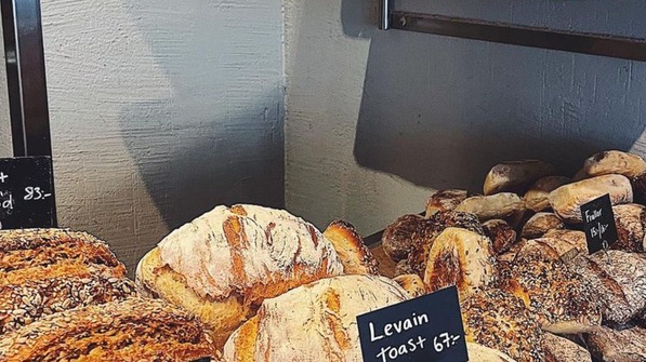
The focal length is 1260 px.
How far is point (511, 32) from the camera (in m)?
1.685
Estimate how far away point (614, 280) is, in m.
1.301
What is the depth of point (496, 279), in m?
1.302
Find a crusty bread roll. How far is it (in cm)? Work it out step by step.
Location: (236, 263)
Edge pixels: (139, 282), (331, 245)
Size in the image = √((331 - 139)² + (282 - 245)²) = 196 px
Actual size ≈ 18.2 cm
Distance from the camera = focal length × actual size / size in the image = 1260 × 18.2 / 196 = 117.0 cm
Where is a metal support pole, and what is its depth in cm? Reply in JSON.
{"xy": [23, 26], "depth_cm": 124.8}
